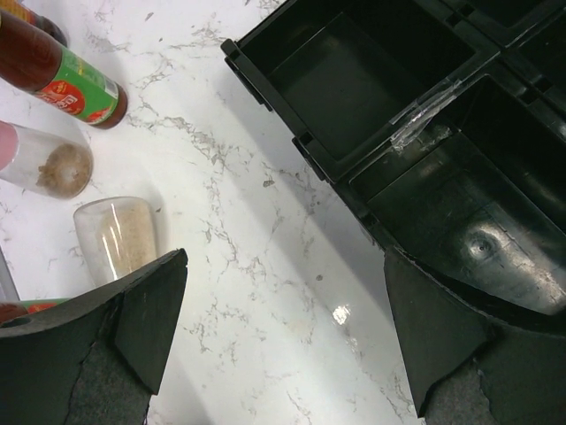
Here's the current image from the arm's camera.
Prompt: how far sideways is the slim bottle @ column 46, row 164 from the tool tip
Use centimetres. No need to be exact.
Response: Left: 23 cm.

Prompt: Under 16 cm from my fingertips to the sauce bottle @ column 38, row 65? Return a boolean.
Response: False

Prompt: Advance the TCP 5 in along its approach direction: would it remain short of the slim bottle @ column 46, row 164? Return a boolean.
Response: True

